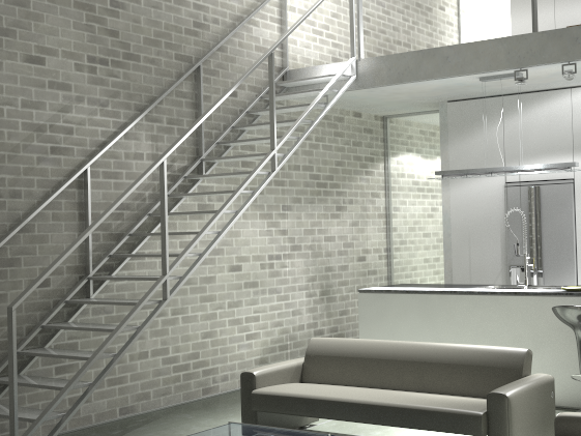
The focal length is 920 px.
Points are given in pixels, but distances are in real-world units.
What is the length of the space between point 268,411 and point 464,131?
16.1 ft

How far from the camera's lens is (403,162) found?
37.8 feet

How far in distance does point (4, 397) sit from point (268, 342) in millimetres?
3296

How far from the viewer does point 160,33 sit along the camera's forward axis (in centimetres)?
837

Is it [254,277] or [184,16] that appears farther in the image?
[254,277]

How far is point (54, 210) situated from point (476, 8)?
325 inches

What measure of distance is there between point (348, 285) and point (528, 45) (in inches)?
148

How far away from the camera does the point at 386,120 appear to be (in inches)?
458

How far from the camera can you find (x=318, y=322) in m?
10.3

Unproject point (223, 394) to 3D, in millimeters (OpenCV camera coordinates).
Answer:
(-651, 1704, 8901)

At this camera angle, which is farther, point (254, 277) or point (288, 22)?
point (288, 22)

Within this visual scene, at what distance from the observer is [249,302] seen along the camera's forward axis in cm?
931

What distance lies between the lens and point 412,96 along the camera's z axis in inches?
396

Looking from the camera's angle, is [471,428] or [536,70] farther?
[536,70]

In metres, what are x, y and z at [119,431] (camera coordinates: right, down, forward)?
(-1.36, 1.70, 7.34)

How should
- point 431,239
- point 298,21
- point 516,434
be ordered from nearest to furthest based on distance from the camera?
point 516,434, point 298,21, point 431,239

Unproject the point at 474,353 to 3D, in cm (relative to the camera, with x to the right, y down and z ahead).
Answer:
(129, 95, 644)

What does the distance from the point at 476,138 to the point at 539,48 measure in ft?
6.77

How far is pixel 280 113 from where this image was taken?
9345mm

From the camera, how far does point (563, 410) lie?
25.2 feet

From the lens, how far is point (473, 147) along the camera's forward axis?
1026 cm

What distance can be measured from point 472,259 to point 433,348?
3.80 meters

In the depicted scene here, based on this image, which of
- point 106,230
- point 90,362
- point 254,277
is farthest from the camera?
point 254,277
